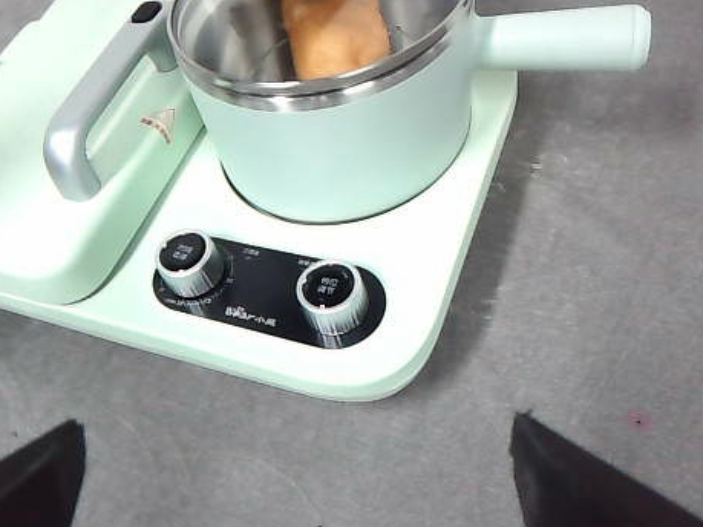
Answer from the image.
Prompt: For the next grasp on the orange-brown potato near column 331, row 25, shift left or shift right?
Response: Right

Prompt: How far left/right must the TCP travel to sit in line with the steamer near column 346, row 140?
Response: Right 0.023 m

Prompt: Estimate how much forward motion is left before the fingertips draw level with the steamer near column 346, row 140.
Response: About 0.226 m

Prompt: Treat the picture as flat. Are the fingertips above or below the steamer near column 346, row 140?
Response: Below

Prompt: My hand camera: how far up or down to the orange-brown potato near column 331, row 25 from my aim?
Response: Up 0.063 m

